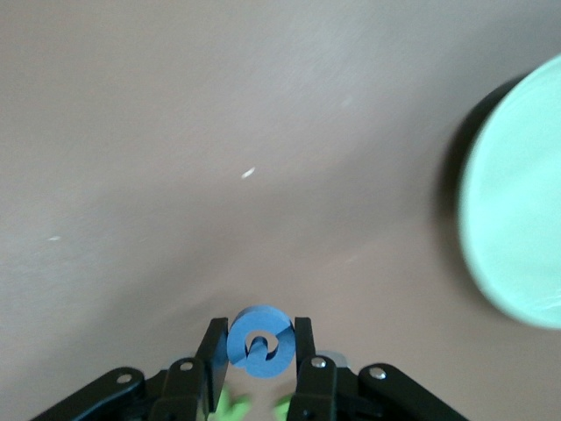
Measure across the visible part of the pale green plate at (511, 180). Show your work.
True size ~ 15.8 cm
Edges: (509, 92), (509, 315)
Size in the image = 315 - 92 = 223 px
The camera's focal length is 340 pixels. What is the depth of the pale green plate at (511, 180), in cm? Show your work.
Depth = focal length * true size / size in the image = 340 * 15.8 / 223 = 24.1 cm
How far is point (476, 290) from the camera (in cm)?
26.9
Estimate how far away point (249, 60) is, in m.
0.219
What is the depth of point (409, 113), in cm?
23.8
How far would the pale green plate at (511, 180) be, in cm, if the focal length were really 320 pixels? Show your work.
Depth = focal length * true size / size in the image = 320 * 15.8 / 223 = 22.7 cm
